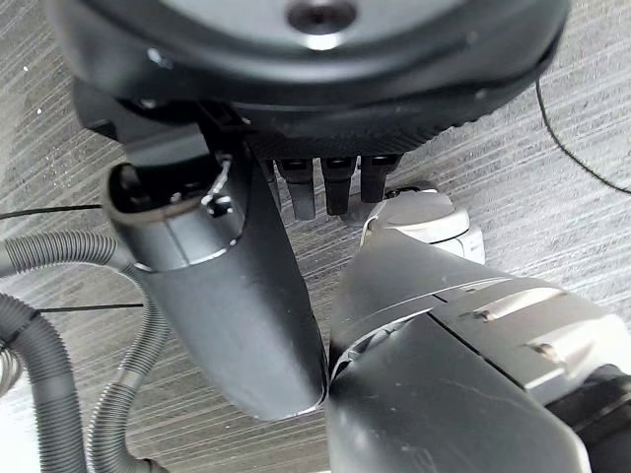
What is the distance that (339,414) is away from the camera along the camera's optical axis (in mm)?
103

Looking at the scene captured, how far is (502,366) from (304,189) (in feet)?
0.376

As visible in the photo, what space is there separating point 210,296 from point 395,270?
12.0 centimetres

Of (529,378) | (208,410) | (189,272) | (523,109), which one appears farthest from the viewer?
(208,410)

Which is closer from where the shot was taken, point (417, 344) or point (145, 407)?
point (417, 344)

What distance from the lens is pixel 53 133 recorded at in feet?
2.377

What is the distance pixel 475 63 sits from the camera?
45 mm

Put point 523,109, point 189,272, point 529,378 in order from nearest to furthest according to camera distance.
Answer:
point 189,272 → point 529,378 → point 523,109

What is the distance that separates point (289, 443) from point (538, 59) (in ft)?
3.012

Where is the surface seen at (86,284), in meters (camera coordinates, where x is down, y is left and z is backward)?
(0.100, 0.603, -0.793)

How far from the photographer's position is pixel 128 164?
61 millimetres

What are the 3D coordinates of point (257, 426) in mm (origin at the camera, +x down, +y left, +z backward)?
(474, 148, -789)

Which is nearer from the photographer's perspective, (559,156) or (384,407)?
(384,407)

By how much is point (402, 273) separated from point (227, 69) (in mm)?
133

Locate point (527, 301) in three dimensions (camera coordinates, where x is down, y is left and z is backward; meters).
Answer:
(0.020, -0.076, -0.107)

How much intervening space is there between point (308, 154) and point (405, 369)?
75 millimetres

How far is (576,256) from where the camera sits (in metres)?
0.552

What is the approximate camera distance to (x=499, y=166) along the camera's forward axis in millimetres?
545

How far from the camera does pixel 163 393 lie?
0.827 metres

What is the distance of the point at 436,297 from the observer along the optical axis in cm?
12.4

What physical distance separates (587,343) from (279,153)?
0.108 meters

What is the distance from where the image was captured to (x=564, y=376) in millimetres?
83

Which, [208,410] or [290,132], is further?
[208,410]
